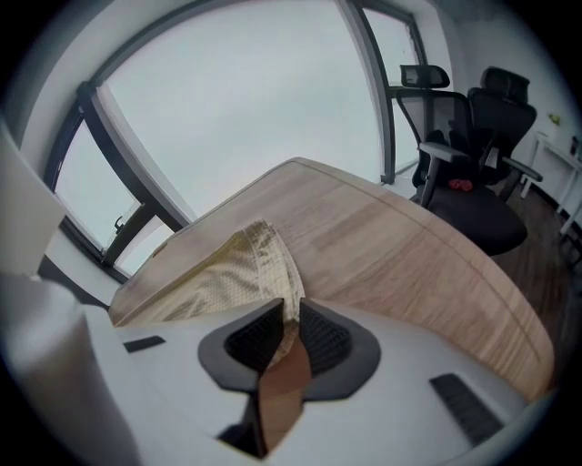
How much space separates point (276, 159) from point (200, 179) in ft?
1.529

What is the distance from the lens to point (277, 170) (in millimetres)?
448

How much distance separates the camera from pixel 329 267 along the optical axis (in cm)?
14.9

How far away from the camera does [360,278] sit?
0.419 feet

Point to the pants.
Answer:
(228,274)

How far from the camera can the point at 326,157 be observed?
33.93 inches

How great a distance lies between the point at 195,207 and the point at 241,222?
27.06 inches

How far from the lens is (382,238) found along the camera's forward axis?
14.7 cm

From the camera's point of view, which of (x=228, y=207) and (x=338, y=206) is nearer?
(x=338, y=206)

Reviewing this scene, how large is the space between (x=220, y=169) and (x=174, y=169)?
27.3 cm

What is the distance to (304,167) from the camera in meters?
0.378

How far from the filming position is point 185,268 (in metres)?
0.264

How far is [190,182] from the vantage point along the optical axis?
26.22 inches

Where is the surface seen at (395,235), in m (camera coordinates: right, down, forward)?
(0.127, 0.005, 0.142)

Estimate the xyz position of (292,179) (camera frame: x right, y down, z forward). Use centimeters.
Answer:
(0.5, -13.4, 34.4)

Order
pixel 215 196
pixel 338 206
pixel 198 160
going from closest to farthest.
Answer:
pixel 338 206, pixel 198 160, pixel 215 196

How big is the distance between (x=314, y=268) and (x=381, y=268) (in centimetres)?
7.4

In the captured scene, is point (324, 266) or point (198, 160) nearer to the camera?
point (324, 266)
